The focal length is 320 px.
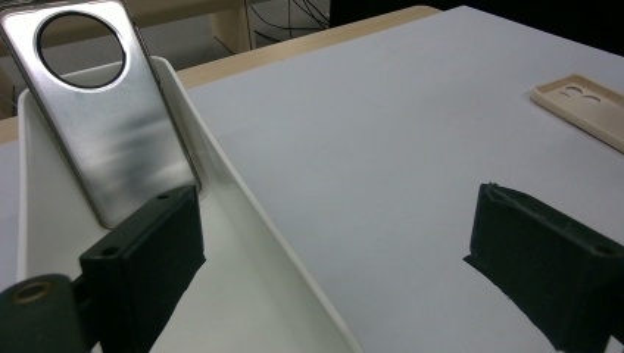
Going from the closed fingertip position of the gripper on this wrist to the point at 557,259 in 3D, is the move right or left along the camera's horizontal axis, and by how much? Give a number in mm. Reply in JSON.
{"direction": "right", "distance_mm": 45}

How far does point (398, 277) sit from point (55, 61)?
2437mm

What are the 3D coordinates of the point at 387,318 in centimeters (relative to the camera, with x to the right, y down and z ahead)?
(4.9, 9.1, 20.3)

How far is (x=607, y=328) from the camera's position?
0.213ft

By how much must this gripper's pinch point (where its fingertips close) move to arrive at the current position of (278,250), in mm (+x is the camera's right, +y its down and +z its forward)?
(-24, 26, 29)

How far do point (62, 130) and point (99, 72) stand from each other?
0.05 meters

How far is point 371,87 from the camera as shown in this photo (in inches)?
15.66

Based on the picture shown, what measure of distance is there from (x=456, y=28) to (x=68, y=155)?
56.1 centimetres

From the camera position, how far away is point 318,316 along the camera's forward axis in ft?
0.43

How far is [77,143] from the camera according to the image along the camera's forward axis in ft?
0.75

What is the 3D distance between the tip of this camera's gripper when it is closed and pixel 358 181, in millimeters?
176

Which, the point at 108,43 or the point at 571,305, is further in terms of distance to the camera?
the point at 108,43

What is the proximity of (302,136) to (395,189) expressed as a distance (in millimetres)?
111

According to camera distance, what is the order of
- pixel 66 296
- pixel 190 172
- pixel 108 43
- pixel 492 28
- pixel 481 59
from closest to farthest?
pixel 66 296 → pixel 190 172 → pixel 481 59 → pixel 492 28 → pixel 108 43

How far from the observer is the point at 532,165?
0.986 ft

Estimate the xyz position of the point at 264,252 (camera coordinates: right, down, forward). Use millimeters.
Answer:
(-26, 41, 175)

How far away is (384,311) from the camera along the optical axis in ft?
0.68

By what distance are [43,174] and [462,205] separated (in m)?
0.30

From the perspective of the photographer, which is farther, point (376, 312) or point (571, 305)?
point (376, 312)

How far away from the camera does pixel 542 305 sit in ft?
0.24

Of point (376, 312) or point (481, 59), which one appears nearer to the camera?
point (376, 312)

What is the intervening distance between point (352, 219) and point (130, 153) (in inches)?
7.08

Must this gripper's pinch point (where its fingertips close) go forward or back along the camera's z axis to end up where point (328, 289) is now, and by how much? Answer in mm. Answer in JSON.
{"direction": "forward", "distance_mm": 104}

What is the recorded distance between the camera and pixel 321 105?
0.37 metres

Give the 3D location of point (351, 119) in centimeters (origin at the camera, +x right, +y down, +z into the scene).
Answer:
(4.4, -6.2, 35.1)

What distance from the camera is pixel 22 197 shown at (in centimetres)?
15.4

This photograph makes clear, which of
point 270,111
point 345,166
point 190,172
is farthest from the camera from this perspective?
point 270,111
